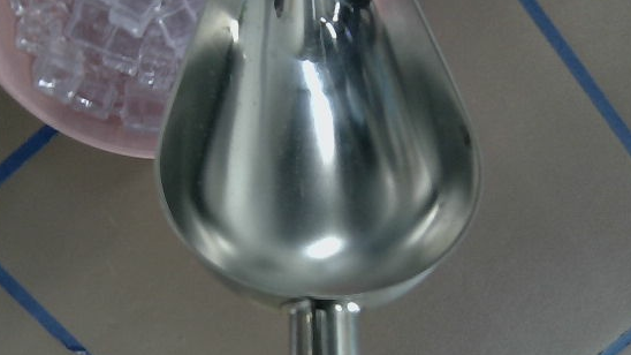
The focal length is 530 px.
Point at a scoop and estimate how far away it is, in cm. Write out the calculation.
Position in the image: (317, 165)
Edge pixels: (211, 268), (475, 149)
Apparent size = √((475 - 211)² + (268 - 149)²) = 290 px
Physical size ≈ 7.7 cm
Depth = focal length · physical size / apparent size = 530 · 7.7 / 290 = 14.1 cm
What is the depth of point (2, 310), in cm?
36.7
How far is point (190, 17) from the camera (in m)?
0.296
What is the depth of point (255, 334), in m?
0.386
